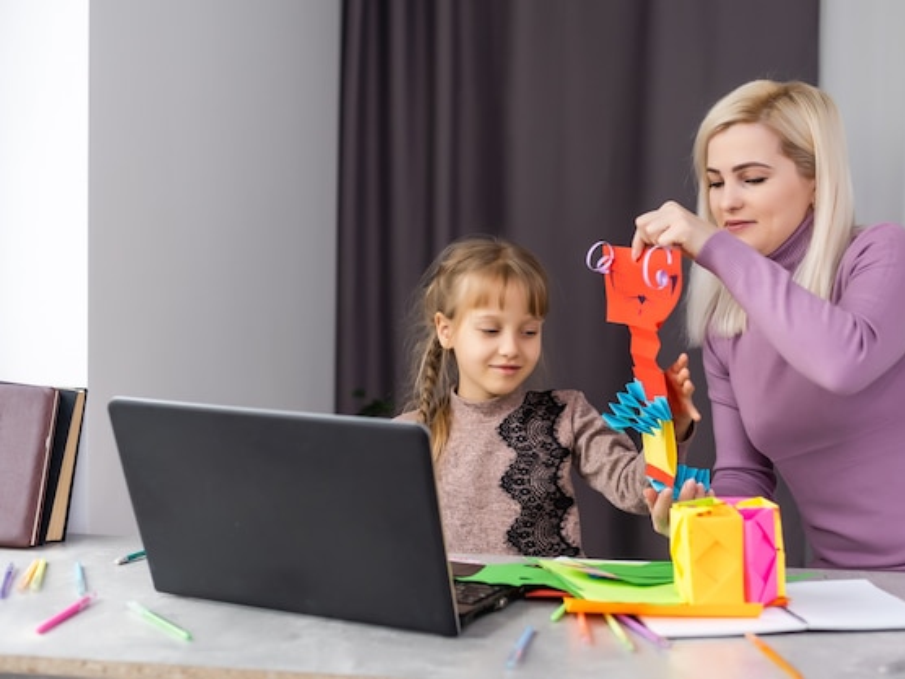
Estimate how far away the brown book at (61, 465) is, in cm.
168.4
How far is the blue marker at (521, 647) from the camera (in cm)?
104.2
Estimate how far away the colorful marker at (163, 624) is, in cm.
112.2
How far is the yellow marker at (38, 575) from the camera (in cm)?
133.3
